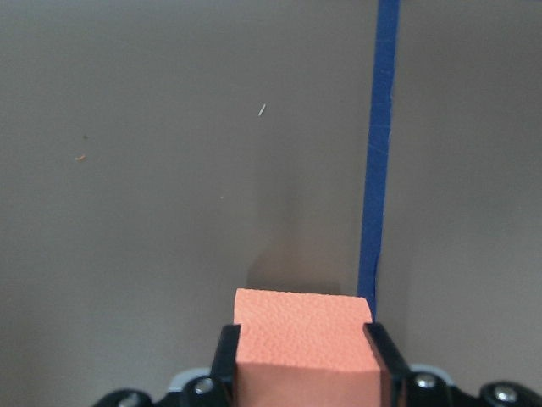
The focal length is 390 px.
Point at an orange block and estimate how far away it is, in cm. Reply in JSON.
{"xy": [306, 355], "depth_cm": 13.1}
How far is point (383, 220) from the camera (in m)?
0.19
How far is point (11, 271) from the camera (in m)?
0.19
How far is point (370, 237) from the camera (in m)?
0.19
